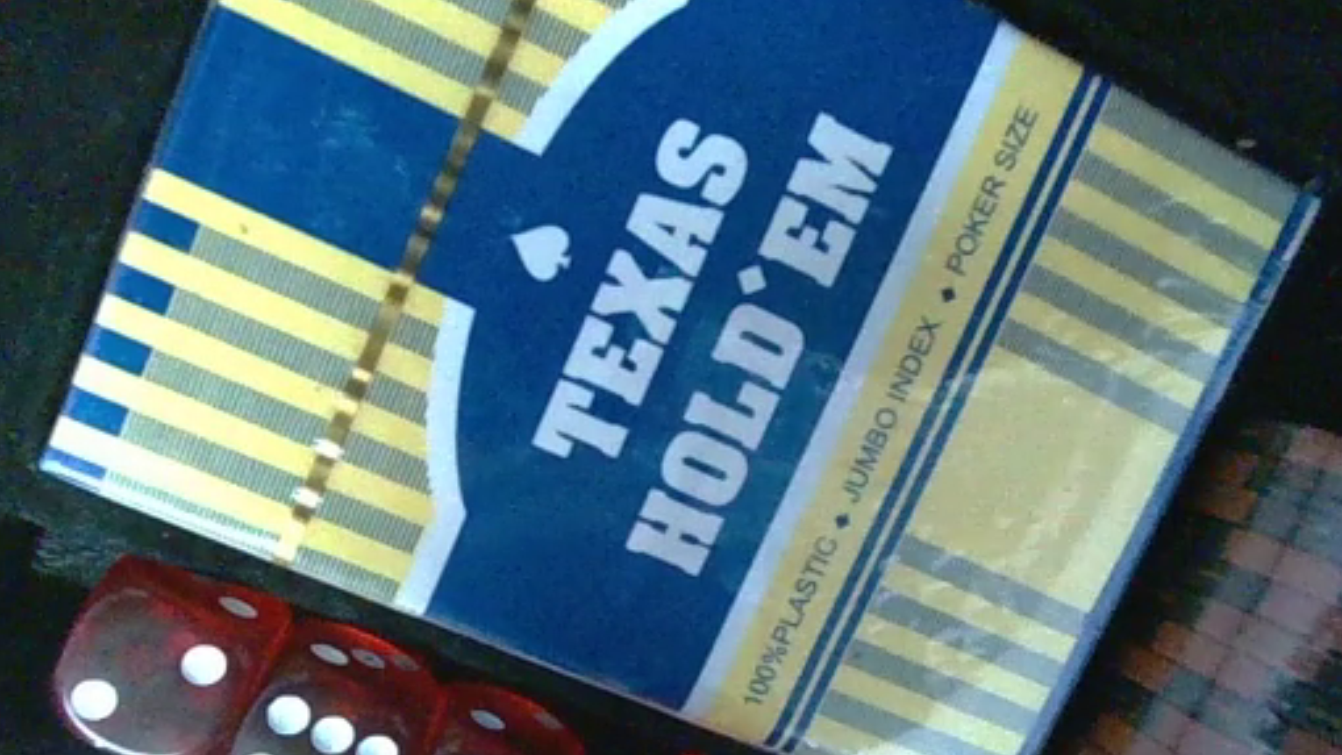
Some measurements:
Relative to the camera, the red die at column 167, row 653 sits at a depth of 8.8 cm.
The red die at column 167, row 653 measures 1.6 cm across.
